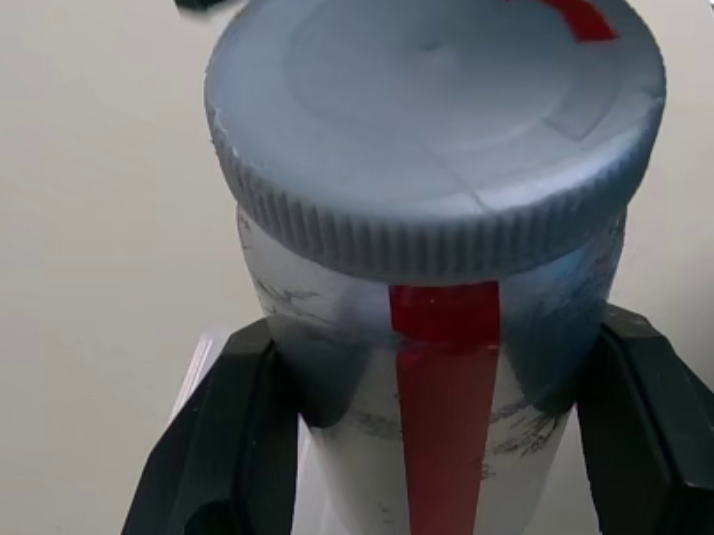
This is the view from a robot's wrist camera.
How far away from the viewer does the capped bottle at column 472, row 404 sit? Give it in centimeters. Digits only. 8.9
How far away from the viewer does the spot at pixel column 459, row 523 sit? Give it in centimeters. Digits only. 11.4
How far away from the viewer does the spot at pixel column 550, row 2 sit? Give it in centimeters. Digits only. 8.1
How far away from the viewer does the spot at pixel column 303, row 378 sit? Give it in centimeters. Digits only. 9.8
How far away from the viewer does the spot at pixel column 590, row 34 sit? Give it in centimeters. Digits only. 7.7
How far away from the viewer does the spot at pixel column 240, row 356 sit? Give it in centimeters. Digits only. 10.1
